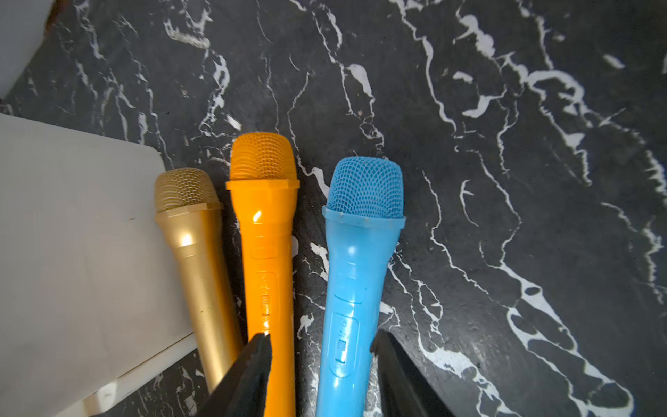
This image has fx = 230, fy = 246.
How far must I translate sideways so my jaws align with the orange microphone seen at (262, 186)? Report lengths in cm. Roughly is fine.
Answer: Close to 4 centimeters to the left.
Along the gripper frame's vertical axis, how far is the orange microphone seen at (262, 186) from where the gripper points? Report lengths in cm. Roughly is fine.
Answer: Go 4 centimeters up.
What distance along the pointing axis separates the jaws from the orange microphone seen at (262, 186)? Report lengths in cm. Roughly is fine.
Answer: Around 7 centimeters to go.
